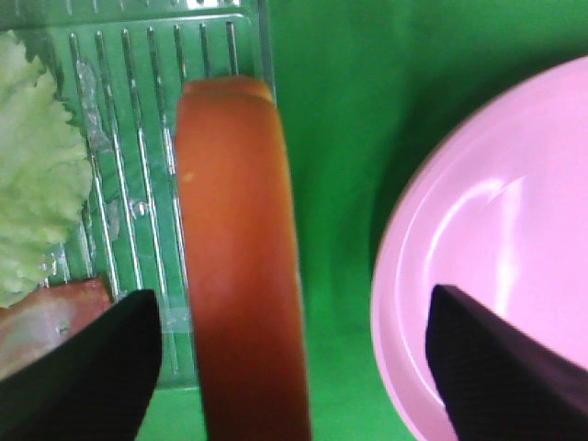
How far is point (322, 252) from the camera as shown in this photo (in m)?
0.215

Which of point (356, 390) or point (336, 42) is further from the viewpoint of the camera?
point (356, 390)

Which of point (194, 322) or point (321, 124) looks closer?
point (194, 322)

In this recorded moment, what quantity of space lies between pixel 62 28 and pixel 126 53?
0.089ft

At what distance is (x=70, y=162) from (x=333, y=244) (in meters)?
0.124

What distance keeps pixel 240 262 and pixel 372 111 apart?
0.142 meters

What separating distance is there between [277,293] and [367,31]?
5.90 inches

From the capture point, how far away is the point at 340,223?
0.211 m

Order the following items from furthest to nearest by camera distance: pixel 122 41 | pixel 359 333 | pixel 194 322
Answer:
pixel 359 333, pixel 122 41, pixel 194 322

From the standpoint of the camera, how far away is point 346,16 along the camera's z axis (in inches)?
7.56

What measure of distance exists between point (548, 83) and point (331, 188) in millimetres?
95

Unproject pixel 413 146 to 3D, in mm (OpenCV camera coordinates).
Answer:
(55, -24, 204)

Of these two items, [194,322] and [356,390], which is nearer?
[194,322]

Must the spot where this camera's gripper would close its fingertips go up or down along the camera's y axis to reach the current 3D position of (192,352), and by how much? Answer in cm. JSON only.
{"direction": "down", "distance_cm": 4.4}

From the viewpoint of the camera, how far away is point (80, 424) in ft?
0.254

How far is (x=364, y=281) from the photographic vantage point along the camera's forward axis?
21.8cm

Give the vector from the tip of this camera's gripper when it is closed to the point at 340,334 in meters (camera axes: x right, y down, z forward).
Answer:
(0.024, 0.035, 0.105)

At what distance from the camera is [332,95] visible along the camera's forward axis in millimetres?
199

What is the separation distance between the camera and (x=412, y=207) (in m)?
0.187

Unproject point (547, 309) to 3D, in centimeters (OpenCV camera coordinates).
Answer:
(12.3, 5.2, 22.0)

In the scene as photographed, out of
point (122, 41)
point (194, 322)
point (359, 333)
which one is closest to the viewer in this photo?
point (194, 322)

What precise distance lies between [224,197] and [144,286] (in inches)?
6.25

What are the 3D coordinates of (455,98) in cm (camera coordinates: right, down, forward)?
(7.1, -4.5, 20.0)

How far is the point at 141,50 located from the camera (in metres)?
0.193

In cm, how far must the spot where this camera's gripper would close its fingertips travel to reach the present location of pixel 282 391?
4.1

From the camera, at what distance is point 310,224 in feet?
0.693

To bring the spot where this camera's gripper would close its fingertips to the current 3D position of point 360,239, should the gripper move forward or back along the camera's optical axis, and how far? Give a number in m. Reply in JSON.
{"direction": "forward", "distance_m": 0.093}
